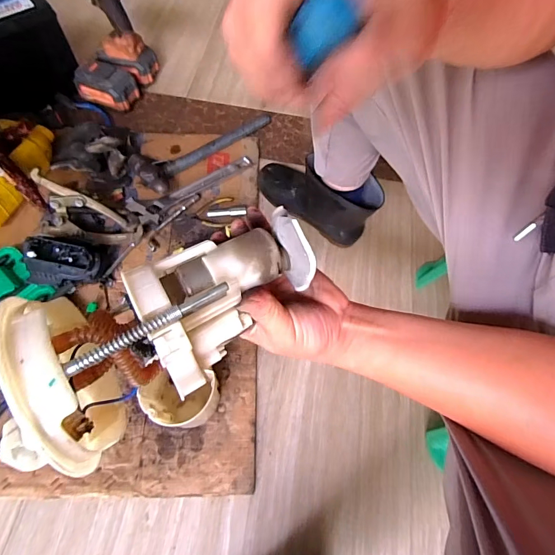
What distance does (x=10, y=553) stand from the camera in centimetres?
55.7

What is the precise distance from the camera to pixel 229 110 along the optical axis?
2.948 feet

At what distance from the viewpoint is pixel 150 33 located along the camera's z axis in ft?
3.15

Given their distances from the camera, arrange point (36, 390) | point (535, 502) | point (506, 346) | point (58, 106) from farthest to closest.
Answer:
point (58, 106) > point (506, 346) > point (535, 502) > point (36, 390)

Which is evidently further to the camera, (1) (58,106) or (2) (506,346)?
(1) (58,106)

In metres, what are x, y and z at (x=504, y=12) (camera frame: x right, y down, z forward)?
(0.139, -0.163, 0.218)

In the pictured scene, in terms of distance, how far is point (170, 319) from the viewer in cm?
22.5

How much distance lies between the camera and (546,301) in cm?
31.7

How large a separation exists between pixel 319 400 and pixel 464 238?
0.39 m

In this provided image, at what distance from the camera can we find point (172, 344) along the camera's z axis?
0.22 meters

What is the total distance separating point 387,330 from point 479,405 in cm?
8.0

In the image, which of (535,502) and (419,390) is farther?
(419,390)

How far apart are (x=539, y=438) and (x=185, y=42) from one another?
1.08 m

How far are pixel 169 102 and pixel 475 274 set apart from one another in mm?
832

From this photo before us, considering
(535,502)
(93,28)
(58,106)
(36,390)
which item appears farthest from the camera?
(93,28)

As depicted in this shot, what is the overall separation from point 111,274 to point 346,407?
1.558 ft

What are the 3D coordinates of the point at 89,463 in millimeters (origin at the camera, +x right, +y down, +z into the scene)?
(-115, 112, 237)

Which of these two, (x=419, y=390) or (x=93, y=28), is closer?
(x=419, y=390)

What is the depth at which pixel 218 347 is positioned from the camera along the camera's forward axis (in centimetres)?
28.9

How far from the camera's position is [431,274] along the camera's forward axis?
0.68 m

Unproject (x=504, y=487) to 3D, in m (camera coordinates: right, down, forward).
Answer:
(0.144, 0.132, 0.253)

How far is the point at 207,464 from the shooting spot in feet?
1.95

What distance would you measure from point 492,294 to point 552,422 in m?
0.12
